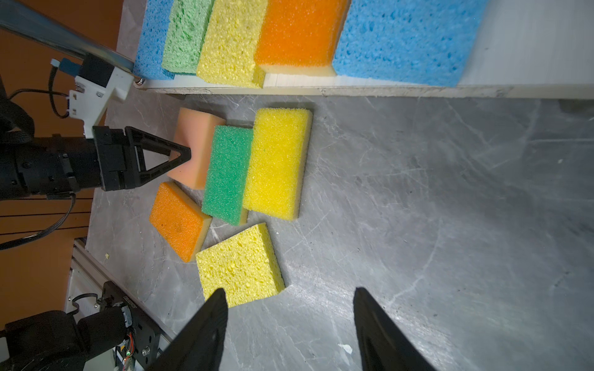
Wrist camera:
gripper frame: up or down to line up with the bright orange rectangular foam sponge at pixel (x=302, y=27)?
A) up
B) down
A) up
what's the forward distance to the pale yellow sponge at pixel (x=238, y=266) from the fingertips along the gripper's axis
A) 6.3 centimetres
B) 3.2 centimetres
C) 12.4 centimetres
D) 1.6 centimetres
C) 12.4 centimetres
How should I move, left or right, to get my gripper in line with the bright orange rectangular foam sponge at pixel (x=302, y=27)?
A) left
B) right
B) right
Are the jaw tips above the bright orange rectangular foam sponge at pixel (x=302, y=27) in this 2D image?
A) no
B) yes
A) no
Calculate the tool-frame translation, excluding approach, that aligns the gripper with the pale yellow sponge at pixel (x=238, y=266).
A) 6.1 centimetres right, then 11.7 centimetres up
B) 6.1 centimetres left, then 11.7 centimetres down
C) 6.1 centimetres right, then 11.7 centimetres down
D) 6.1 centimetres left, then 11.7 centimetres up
B) 6.1 centimetres left, then 11.7 centimetres down
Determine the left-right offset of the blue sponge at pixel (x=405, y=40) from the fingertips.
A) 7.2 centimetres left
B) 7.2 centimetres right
B) 7.2 centimetres right
